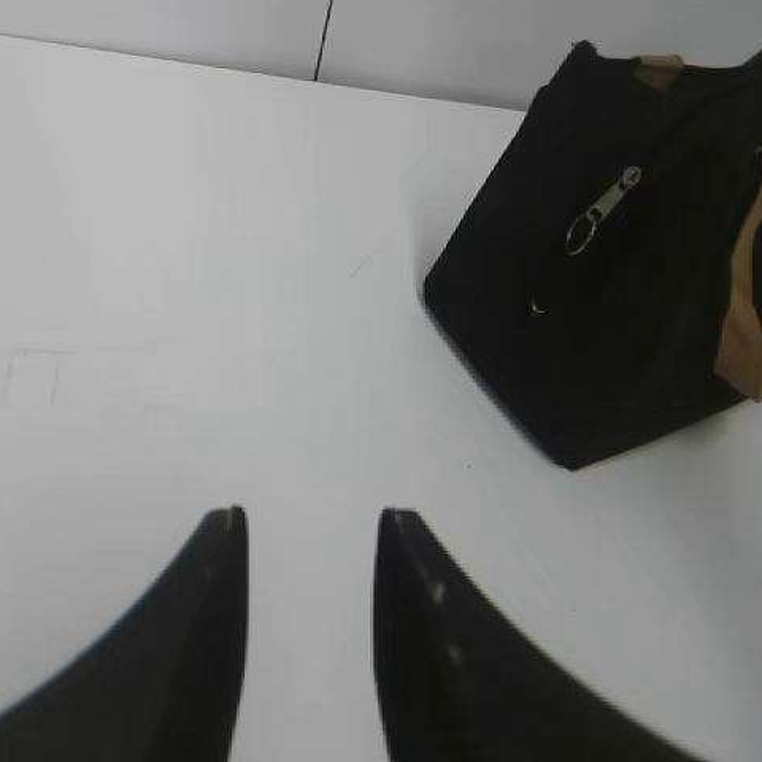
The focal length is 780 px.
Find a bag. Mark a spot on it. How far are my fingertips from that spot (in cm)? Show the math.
Where the fingertips would meet: pixel (315, 569), depth ~ 12.0 cm
Bag: pixel (616, 281), depth ~ 38.5 cm
Ahead = object depth - fingertip depth = 38.5 - 12.0 = 26.5 cm
Right of the fingertips ~ 15.3 cm
Down from the fingertips ~ -7.0 cm
Distance = sqrt(ahead**2 + right**2 + down**2) = sqrt(26.5**2 + 15.3**2 + (-7.0)**2) = 31.4 cm
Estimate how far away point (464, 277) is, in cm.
47.2
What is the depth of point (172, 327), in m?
0.47
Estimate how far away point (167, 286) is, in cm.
49.7
